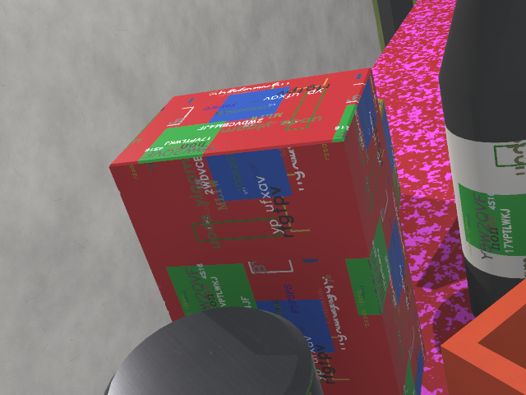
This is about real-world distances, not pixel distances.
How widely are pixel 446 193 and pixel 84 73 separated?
374 millimetres

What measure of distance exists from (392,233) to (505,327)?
0.063m

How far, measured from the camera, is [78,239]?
660 mm

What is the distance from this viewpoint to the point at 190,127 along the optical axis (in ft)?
0.918

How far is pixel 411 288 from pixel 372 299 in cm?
7.7

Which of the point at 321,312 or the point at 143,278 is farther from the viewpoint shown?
the point at 143,278

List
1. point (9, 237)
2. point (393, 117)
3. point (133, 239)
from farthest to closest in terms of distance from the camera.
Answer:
1. point (133, 239)
2. point (393, 117)
3. point (9, 237)

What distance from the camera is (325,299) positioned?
0.274 m

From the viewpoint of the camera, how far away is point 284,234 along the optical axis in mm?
262

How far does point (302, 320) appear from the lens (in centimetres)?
28.3

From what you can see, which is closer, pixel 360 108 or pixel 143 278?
pixel 360 108

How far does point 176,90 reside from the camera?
0.810 metres

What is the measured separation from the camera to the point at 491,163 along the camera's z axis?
1.010 feet

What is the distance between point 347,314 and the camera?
0.901 feet

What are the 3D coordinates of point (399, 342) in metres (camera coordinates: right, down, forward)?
(0.059, 0.063, 0.297)

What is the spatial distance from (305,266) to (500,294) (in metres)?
0.131

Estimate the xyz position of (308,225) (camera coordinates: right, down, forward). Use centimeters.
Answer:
(1.7, 1.0, 25.6)
